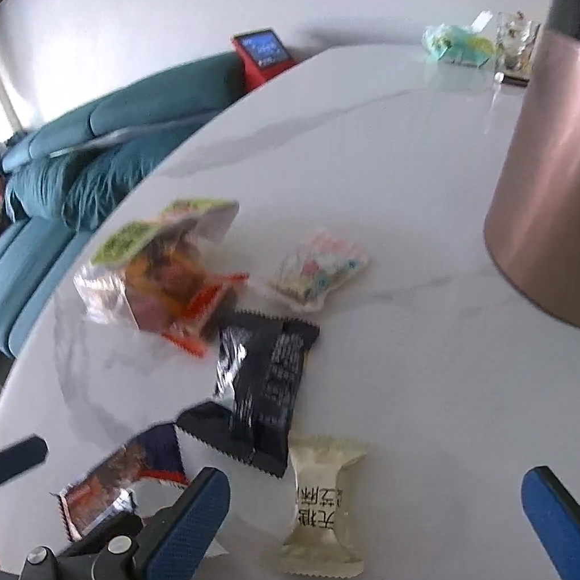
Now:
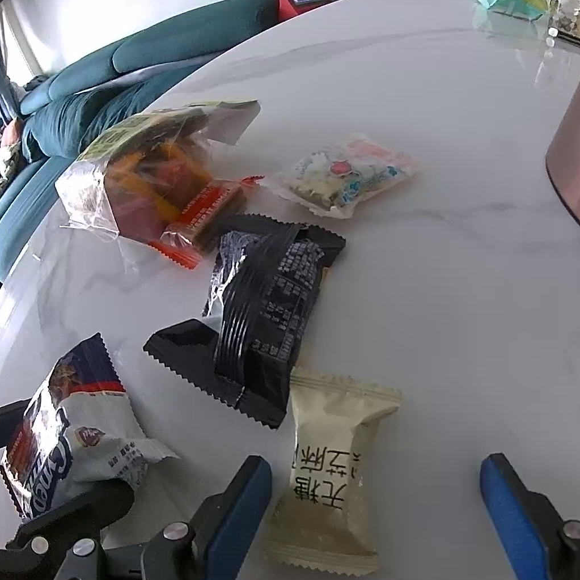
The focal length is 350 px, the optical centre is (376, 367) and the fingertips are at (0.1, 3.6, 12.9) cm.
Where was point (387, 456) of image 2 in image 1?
[364, 490]
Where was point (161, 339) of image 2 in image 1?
[188, 416]
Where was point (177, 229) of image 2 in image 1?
[184, 323]
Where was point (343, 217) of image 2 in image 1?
[315, 309]
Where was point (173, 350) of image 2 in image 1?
[198, 424]
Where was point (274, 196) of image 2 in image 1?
[260, 294]
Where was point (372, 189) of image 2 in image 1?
[336, 282]
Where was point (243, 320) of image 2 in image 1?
[249, 399]
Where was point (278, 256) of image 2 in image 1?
[269, 348]
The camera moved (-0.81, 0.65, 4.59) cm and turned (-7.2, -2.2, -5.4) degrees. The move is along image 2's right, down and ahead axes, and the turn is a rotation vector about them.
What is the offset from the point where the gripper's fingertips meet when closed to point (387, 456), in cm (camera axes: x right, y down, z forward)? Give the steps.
Match in image 1: (364, 490)
Lens distortion: too large to triangulate
Estimated depth ≈ 12.1 cm
Right of the camera = (x - centre x) · depth / focal length = (387 - 376) · 12.1 / 350 = 0.4 cm
Down from the camera = (y - centre y) · depth / focal length = (456 - 367) · 12.1 / 350 = 3.1 cm
Offset = (right, down, depth) - fingertips = (0.4, 3.1, 12.1) - (0.1, 3.6, 12.9) = (0.3, -0.5, -0.8) cm
Between the fingers? yes
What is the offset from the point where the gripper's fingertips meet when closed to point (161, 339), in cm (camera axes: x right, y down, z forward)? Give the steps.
Match in image 1: (188, 416)
Lens distortion: significant, but it mostly cancels in the depth
Corrected for the turn = (188, 416) rotated by (7.2, 2.2, 5.4) degrees = (204, 354)
Parallax in x = 204 - 161 = 43 px
Pixels from centre = 204 - 376 = -172 px
Depth = (focal length · move right - pixels from centre · move ahead) / parallax = (350 · (-0.81) - (-172) · 4.59) / 43 = (-283.5 - (-789.48)) / 43 = 505.98 / 43 = 11.8 cm
Right of the camera ≈ -8.4 cm
Down from the camera ≈ -1.1 cm
Offset = (right, down, depth) - fingertips = (-8.4, -1.1, 11.8) - (0.1, 3.6, 12.9) = (-8.5, -4.7, -1.1) cm
Between the fingers? no
